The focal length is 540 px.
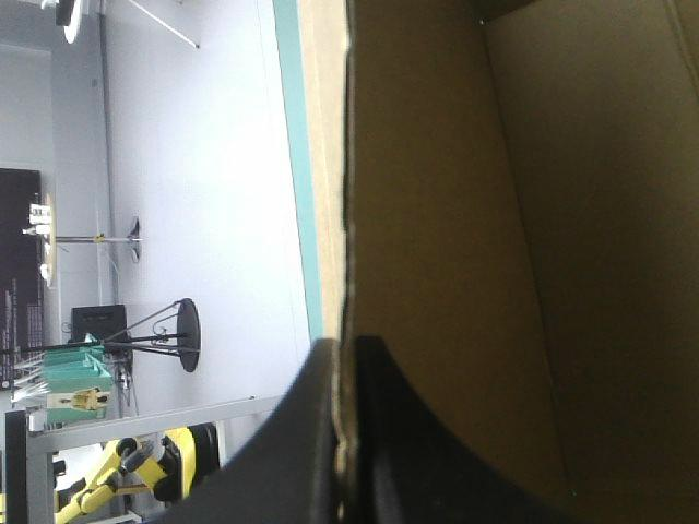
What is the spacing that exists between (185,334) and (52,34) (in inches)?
117.24

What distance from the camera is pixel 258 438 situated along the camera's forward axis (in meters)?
0.078

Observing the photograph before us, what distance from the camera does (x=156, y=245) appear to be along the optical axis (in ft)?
12.228

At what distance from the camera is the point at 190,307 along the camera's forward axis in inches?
126.44

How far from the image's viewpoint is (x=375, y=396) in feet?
0.293

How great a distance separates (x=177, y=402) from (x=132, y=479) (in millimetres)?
547

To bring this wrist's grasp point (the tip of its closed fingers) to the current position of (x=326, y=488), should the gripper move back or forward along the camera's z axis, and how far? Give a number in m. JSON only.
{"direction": "back", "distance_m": 0.055}

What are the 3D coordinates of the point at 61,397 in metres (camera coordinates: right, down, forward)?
(-1.431, 0.826, 2.762)

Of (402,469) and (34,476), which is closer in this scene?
(402,469)

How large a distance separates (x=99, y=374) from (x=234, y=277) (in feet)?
2.912

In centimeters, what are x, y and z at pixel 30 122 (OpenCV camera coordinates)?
(-246.9, -88.5, 428.6)

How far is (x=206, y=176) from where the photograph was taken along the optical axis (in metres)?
3.053

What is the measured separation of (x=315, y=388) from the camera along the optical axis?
0.303ft

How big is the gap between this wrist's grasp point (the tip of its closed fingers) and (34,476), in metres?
1.511

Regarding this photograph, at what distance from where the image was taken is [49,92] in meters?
4.407

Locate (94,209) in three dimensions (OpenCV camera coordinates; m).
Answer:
(-2.053, -0.215, 4.468)

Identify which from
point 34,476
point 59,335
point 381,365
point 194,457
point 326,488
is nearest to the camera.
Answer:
point 326,488

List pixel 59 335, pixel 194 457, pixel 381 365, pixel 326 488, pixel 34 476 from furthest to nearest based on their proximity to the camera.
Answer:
pixel 59 335 → pixel 194 457 → pixel 34 476 → pixel 381 365 → pixel 326 488

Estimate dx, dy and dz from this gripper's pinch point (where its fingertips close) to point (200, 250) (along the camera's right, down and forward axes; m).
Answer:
(-0.830, 0.057, 2.989)

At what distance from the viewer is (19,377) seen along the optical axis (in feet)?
9.284

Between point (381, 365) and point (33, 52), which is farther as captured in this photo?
point (33, 52)

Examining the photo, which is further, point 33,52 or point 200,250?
point 33,52

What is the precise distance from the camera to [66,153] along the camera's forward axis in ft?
14.447

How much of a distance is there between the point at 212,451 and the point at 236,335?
1.912 ft

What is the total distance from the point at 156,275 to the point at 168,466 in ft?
4.358

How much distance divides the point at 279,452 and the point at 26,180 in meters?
4.818

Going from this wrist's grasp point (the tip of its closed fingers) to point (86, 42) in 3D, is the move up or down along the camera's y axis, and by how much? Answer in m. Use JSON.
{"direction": "up", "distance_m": 1.679}
